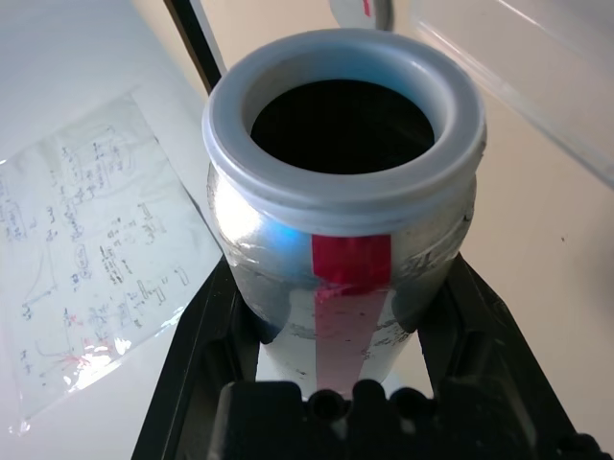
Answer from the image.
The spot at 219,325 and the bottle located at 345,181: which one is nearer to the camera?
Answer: the bottle located at 345,181
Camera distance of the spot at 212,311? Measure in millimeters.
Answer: 85 millimeters
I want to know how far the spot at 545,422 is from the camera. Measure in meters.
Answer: 0.062 meters
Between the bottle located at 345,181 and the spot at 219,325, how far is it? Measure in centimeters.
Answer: 4.4 centimeters
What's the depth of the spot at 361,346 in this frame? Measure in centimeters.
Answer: 8.7 centimeters
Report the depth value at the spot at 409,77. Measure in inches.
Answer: 2.9 inches
